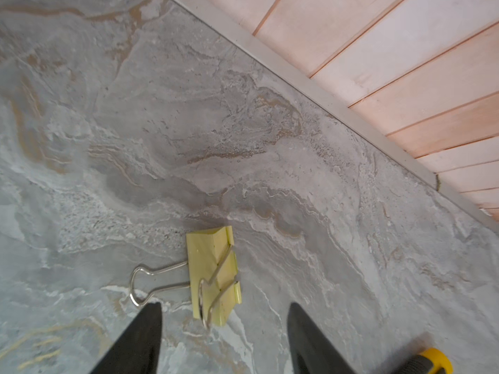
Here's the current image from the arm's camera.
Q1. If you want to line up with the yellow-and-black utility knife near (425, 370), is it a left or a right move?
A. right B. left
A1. A

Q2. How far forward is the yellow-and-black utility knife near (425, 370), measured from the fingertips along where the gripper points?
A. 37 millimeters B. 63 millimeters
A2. B

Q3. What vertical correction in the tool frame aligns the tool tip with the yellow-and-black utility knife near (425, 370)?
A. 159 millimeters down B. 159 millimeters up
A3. A

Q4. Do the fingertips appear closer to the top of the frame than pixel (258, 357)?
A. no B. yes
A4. B

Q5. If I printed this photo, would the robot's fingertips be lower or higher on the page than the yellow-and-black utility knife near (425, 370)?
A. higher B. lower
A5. A

